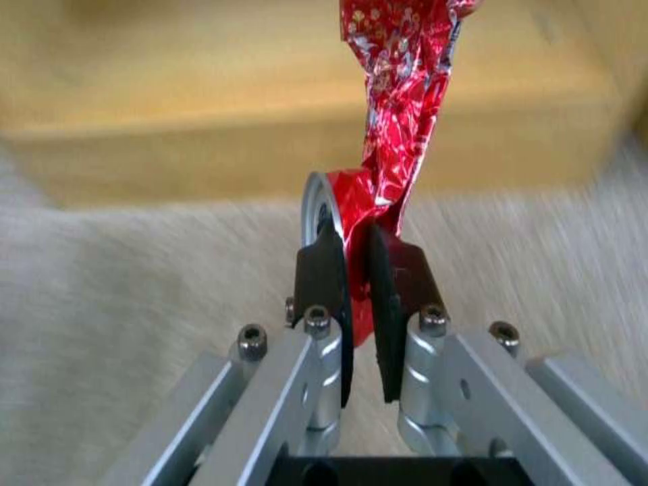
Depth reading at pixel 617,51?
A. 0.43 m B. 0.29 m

B. 0.29 m

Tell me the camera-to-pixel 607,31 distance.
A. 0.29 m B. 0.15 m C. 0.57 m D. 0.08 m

A. 0.29 m

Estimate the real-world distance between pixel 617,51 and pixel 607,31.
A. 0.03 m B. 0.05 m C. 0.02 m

C. 0.02 m

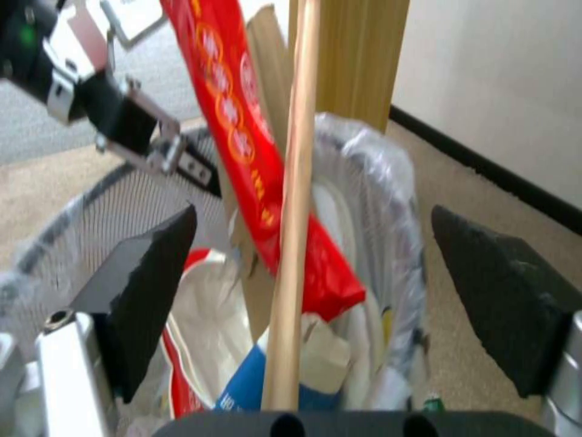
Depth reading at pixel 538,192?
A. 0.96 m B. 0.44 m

A. 0.96 m

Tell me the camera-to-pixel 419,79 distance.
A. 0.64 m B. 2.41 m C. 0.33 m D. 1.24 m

D. 1.24 m

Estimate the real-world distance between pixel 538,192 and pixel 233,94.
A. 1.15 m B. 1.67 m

A. 1.15 m

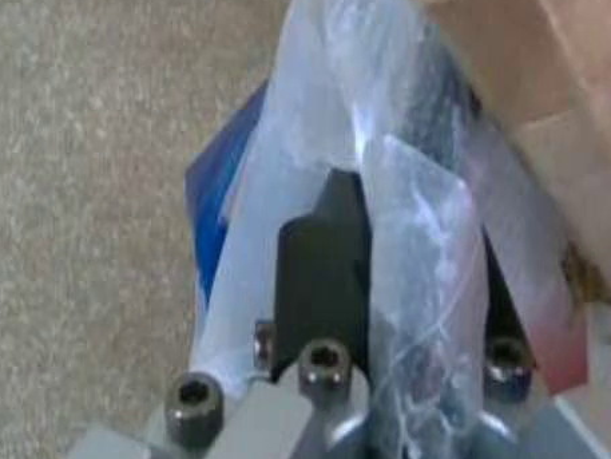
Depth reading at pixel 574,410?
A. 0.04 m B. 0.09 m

B. 0.09 m

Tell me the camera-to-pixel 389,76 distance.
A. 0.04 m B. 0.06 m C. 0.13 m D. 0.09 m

C. 0.13 m

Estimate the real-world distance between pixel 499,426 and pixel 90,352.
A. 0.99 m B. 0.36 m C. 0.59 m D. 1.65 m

B. 0.36 m

